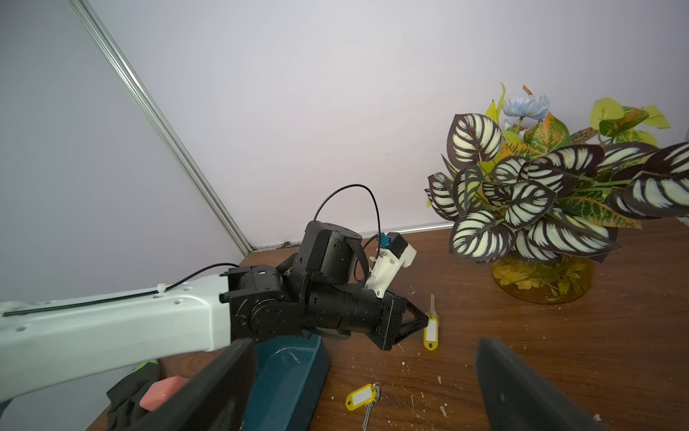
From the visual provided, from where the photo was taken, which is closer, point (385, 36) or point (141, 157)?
point (385, 36)

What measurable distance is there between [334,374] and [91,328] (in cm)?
32.8

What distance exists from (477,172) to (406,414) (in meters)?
0.308

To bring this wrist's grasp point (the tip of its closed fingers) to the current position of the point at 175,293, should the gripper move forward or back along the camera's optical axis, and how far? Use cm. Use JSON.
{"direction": "forward", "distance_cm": 12.5}

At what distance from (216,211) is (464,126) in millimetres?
862

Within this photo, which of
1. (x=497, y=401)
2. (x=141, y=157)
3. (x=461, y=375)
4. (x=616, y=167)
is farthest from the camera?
(x=141, y=157)

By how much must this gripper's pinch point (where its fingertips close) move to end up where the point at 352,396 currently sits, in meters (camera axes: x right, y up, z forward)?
(-0.012, -0.203, 0.272)

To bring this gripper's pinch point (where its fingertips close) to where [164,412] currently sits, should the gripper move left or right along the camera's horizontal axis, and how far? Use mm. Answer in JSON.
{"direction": "left", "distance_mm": 52}

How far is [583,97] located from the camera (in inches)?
17.01

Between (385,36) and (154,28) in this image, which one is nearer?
(385,36)

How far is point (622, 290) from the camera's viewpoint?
1.150 feet

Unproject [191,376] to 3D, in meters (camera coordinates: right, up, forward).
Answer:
(-0.367, -0.329, 0.531)

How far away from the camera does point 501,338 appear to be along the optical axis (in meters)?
0.358

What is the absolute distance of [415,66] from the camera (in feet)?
1.603

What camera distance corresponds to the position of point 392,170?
24.19 inches

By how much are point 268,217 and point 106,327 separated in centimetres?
67.2

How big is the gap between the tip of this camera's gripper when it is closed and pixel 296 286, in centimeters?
19.9

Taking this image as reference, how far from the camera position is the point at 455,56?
1.510ft

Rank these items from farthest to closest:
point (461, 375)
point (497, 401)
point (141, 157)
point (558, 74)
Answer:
point (141, 157) → point (558, 74) → point (461, 375) → point (497, 401)

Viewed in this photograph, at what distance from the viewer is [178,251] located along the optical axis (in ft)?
2.445

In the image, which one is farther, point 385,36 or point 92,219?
point 92,219

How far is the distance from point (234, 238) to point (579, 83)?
103.4 cm

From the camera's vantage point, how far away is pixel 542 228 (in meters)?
0.226

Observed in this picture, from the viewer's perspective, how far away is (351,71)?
529 mm

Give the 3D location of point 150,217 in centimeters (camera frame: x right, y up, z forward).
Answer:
(-58.9, 0.0, 68.7)

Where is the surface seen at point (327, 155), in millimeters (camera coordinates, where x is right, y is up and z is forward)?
(-79, 156, 654)
